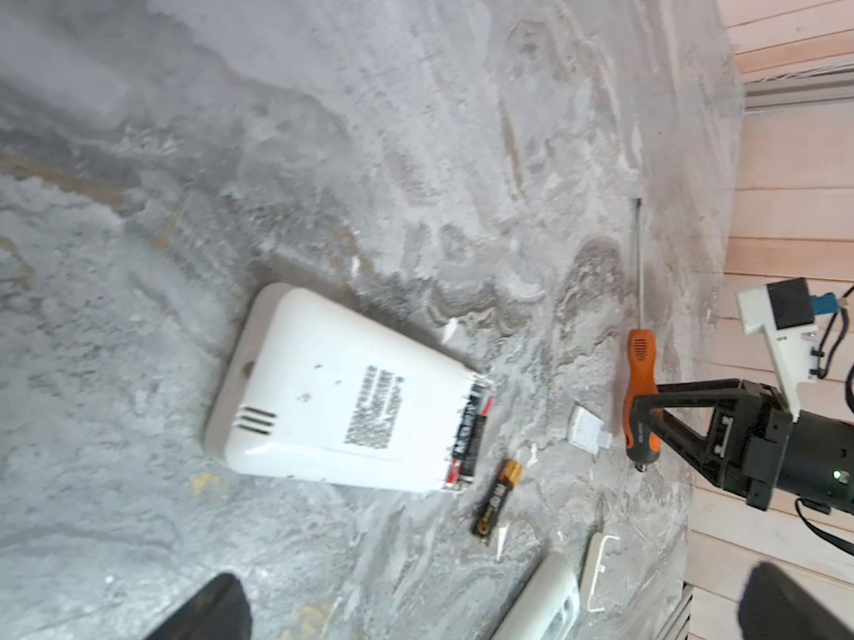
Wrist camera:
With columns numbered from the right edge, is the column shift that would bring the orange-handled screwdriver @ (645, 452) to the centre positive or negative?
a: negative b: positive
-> b: positive
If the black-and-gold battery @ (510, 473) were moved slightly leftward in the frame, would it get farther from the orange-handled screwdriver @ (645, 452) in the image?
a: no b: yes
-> b: yes
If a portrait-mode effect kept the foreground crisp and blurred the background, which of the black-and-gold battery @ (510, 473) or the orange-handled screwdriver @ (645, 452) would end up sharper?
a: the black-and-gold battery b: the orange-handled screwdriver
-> a: the black-and-gold battery
